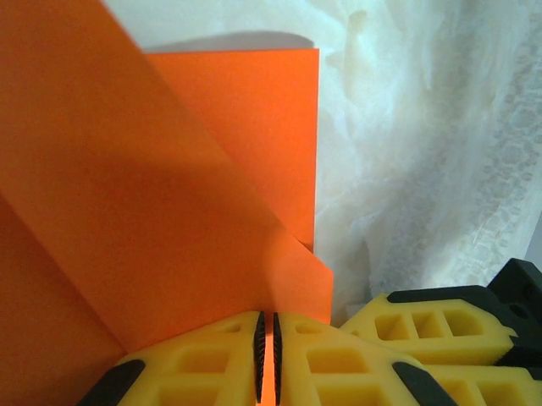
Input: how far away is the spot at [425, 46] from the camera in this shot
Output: 11.5 centimeters
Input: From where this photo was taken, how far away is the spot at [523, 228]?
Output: 40.0 centimeters
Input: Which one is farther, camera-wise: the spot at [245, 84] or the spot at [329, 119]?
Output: the spot at [329, 119]
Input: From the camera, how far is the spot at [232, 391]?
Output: 5.5 centimeters
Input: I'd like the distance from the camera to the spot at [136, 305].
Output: 6.5 centimeters
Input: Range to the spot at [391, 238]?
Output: 14.1 centimeters
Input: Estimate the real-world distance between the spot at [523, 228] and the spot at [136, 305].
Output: 47.6 centimeters
